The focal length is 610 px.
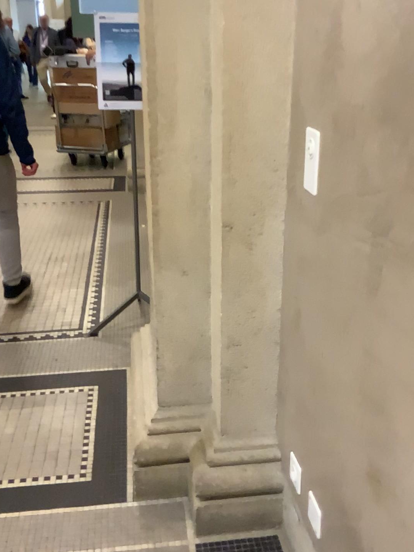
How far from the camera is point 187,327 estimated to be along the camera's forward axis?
6.28ft

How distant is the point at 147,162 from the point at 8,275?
1.75 meters

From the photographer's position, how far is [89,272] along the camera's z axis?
3.83m

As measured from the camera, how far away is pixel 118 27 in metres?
2.75

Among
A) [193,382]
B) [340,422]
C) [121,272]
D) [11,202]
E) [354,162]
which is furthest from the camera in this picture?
[121,272]

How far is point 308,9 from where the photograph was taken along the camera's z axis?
1.32m

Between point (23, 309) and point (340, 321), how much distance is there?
8.01 ft

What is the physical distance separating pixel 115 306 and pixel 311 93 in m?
2.21

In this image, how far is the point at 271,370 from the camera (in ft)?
6.00

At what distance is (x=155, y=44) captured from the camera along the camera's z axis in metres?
1.60

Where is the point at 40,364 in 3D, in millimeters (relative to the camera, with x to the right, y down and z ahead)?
(-763, 405, 2816)

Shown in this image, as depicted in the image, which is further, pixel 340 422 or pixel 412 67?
pixel 340 422

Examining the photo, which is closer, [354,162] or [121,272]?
[354,162]

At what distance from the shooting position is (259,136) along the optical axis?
155 cm

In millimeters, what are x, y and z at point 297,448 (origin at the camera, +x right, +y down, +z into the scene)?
(243, 464, 1669)

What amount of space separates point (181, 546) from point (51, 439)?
71 centimetres

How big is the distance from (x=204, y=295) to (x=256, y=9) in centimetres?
84

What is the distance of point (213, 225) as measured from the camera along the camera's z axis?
168 centimetres

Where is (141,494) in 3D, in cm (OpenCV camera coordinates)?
(-21, 71, 203)

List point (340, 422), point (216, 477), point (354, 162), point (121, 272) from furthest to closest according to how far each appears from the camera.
1. point (121, 272)
2. point (216, 477)
3. point (340, 422)
4. point (354, 162)

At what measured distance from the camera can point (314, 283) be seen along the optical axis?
1.43 metres

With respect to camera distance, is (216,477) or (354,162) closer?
(354,162)

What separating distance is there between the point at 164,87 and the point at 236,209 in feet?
1.28
